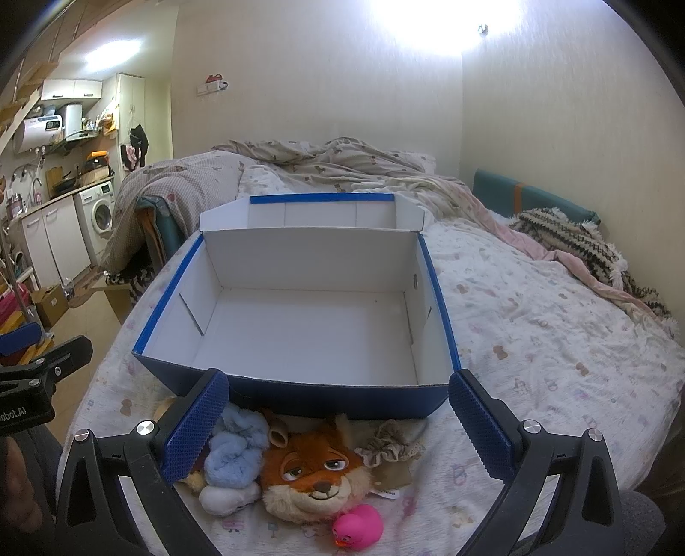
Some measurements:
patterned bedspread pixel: 534,342
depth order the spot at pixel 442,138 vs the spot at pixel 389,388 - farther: The spot at pixel 442,138
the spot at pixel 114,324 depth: 1.12 m
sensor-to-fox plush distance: 0.19 m
